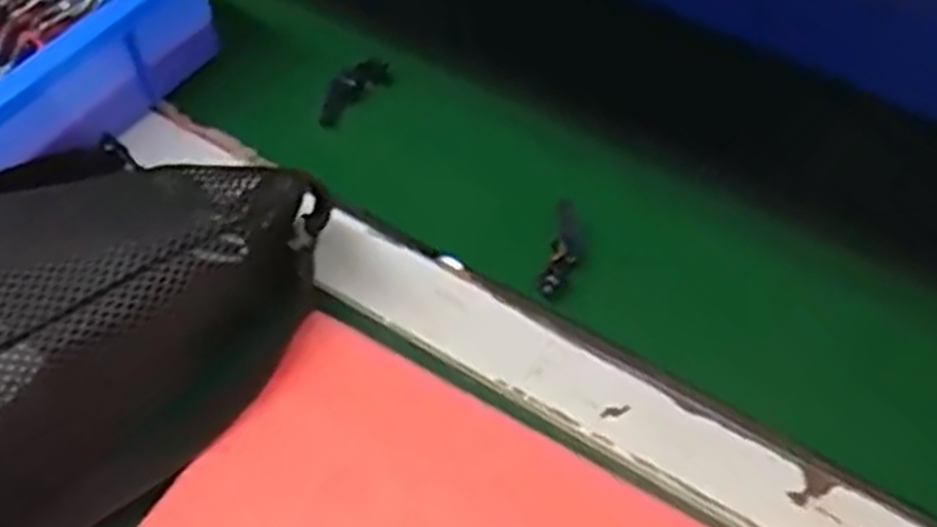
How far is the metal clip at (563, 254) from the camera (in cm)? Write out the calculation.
Edge pixels: (572, 202), (546, 298)
Actual size ≈ 4.8 cm
Apparent size = √((572 − 546)² + (298 − 202)²) = 99 px
Focal length ≈ 970 px
Distance from the camera = focal length × actual size / apparent size = 970 × 4.8 / 99 = 47.0 cm
